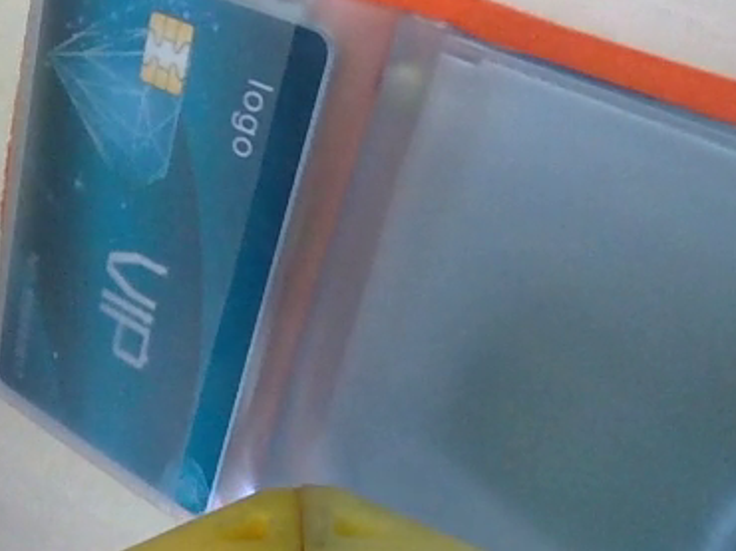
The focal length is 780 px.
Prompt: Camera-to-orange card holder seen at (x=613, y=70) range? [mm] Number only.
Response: 101

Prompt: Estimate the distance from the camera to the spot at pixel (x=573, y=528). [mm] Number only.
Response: 111

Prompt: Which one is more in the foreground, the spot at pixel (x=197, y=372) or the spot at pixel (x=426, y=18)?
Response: spot at pixel (x=426, y=18)

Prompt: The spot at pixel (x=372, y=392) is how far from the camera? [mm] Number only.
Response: 118

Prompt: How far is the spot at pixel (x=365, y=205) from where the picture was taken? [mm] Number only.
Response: 110

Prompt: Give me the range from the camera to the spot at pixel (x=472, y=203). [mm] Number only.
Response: 104

